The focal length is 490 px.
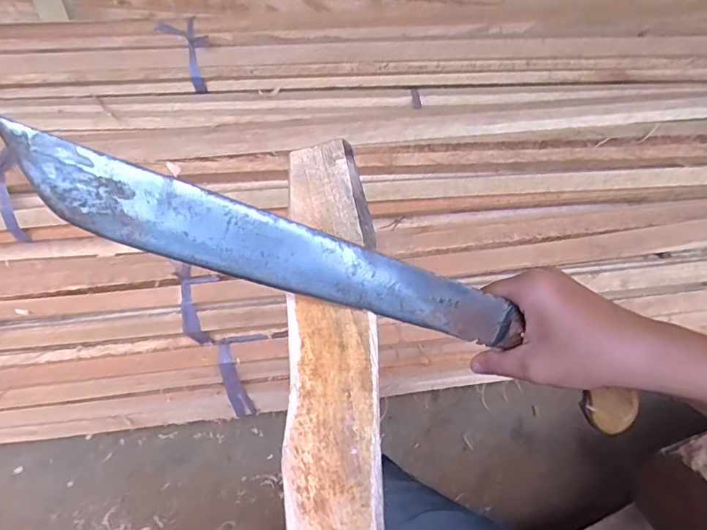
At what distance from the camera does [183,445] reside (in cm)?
93.3

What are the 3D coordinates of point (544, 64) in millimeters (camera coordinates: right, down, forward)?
(330, -344, 815)

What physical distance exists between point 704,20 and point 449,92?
43.0cm

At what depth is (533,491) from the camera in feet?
2.824

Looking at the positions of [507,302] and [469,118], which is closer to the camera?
[507,302]

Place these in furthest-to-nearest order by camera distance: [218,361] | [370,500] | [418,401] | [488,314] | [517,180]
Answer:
1. [418,401]
2. [218,361]
3. [517,180]
4. [488,314]
5. [370,500]

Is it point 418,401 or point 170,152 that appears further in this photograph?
point 418,401

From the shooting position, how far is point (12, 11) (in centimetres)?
100.6

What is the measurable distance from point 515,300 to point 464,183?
16.11 inches

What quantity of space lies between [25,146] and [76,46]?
725 mm

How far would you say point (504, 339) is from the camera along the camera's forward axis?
1.069 ft

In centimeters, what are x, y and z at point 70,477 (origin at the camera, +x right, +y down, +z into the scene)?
(-50.5, 38.2, 92.3)

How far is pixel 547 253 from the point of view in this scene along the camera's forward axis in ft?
2.297

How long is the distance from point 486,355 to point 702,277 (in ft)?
1.789

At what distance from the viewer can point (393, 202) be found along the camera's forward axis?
71.3 cm

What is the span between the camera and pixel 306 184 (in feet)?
1.115

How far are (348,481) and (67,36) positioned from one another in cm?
89.6

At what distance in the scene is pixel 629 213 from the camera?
2.420 feet

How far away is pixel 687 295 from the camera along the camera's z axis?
0.729 meters

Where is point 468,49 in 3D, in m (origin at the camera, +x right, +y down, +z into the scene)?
(0.195, -0.363, 0.810)

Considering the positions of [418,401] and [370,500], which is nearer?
[370,500]

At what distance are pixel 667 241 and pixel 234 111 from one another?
0.704 m

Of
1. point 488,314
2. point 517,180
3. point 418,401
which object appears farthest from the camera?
point 418,401
